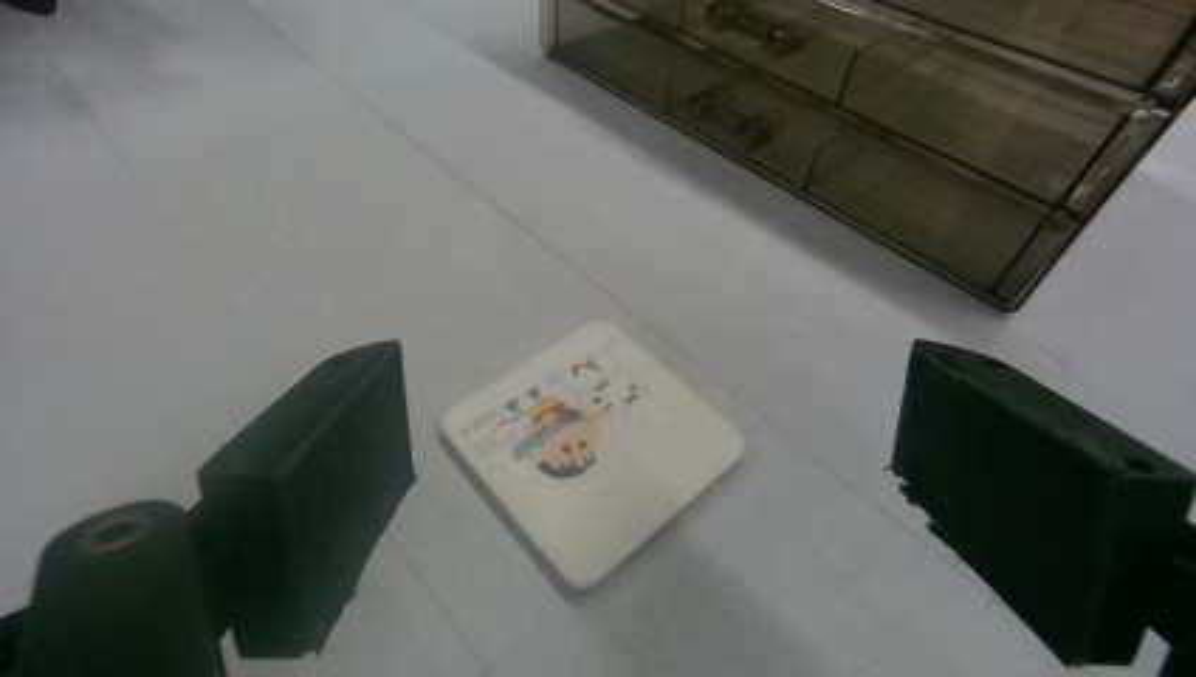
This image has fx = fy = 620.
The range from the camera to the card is 150 millimeters.
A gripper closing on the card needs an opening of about 54 millimeters.
